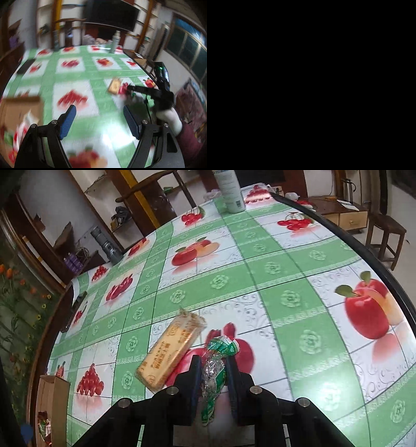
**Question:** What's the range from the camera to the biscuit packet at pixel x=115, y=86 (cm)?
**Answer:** 29.6 cm.

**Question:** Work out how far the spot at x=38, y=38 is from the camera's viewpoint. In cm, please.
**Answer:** 89.5 cm.

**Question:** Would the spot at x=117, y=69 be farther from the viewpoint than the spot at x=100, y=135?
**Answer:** Yes.

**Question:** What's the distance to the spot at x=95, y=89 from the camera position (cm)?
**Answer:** 28.1 cm.

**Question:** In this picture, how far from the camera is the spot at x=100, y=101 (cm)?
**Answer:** 25.0 cm.

